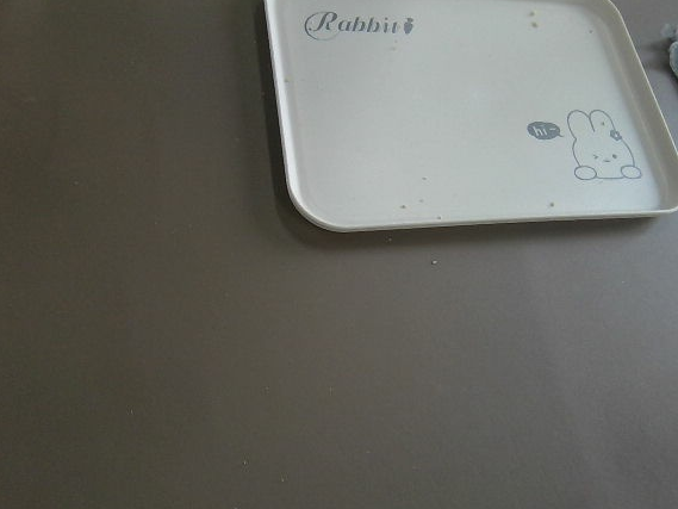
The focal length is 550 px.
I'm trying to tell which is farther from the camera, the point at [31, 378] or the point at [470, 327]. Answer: point at [470, 327]
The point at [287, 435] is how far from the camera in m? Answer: 0.300
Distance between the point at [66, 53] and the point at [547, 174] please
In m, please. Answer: 0.338
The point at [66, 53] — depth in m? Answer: 0.365
